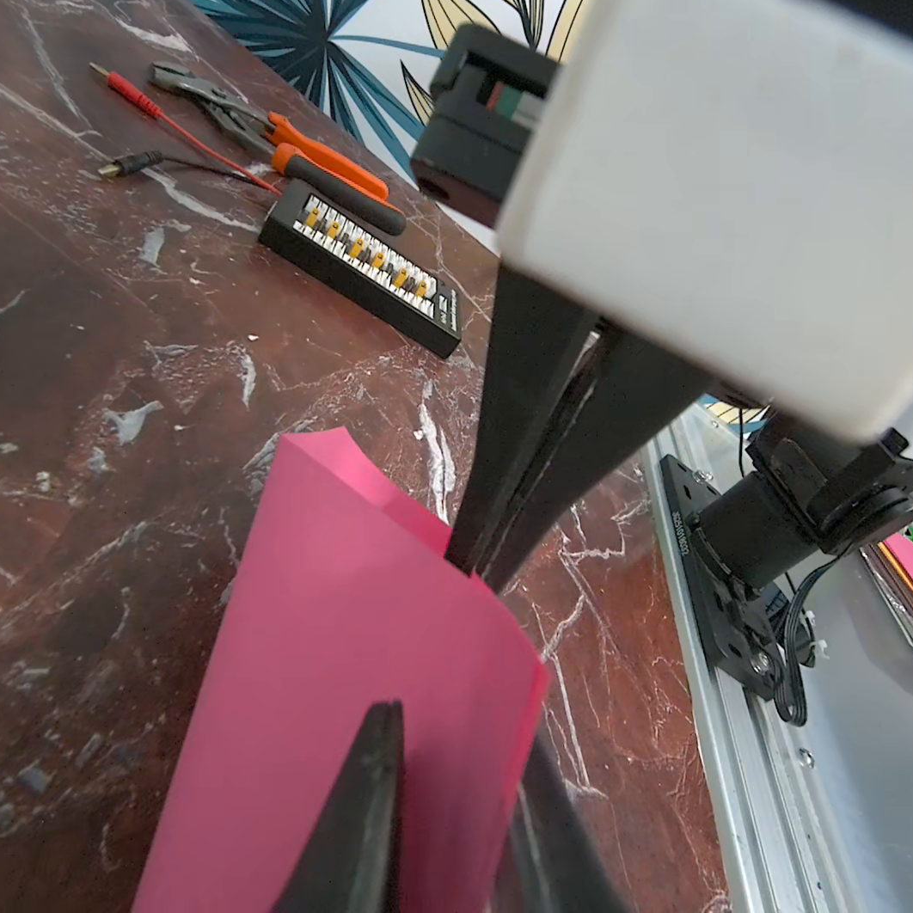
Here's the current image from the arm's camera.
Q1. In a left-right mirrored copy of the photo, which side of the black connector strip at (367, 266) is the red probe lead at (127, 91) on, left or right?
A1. Right.

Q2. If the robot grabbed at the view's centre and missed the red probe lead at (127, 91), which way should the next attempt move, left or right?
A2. Left.

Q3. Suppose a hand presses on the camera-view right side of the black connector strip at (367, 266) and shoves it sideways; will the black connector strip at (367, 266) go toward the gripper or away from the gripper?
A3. Away from the gripper.

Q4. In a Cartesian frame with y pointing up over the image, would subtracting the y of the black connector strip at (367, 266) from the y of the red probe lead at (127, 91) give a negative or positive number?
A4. Positive.

